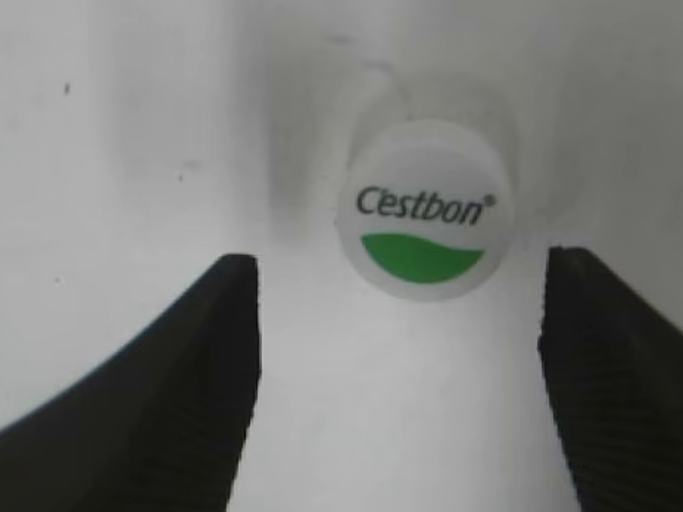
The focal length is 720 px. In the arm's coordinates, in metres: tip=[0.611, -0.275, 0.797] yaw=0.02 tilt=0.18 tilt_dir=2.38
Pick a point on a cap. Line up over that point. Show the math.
Cap: pixel (424, 203)
Spot straight below the gripper: (404, 297)
Gap right in the picture ~ 0.006 m
Gap up in the picture ~ 0.026 m
Picture right, in the arm's axes = (cos(yaw), sin(yaw)) = (cos(0.02), sin(0.02)) = (1.000, 0.020)
Picture up, in the arm's axes = (-sin(yaw), cos(yaw)) = (-0.020, 1.000)
Move = gap right * picture right + gap up * picture up = 0.006 * (1.000, 0.020) + 0.026 * (-0.020, 1.000) = (0.005, 0.026) m
New position = tip + move = (0.611, -0.275) + (0.005, 0.026) = (0.616, -0.249) m
Length of the move = sqrt(0.005**2 + 0.026**2) = 0.026 m
Lined up to begin with (within 0.02 m)? 0.026 >= 0.02, so no
